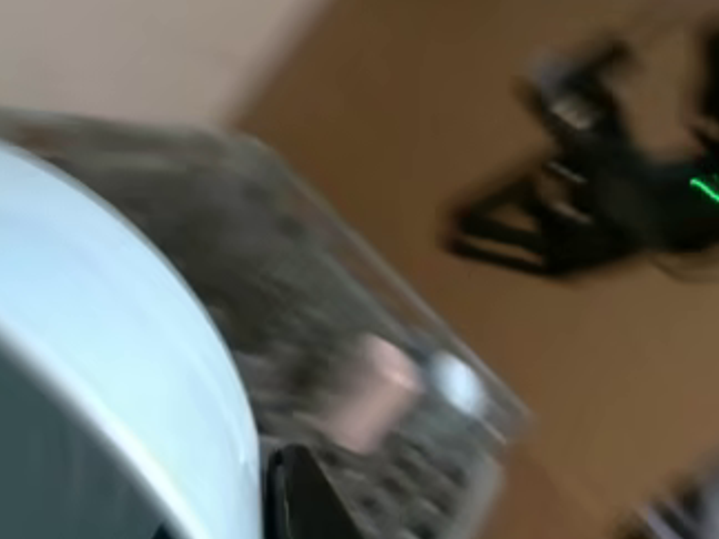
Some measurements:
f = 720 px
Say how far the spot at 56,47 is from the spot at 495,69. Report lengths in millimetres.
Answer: ~575 millimeters
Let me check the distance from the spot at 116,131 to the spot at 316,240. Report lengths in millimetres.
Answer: The distance is about 307 millimeters.
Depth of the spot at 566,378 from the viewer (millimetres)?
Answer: It's roughly 1015 millimeters from the lens.
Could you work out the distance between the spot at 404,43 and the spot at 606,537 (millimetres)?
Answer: Around 723 millimeters.
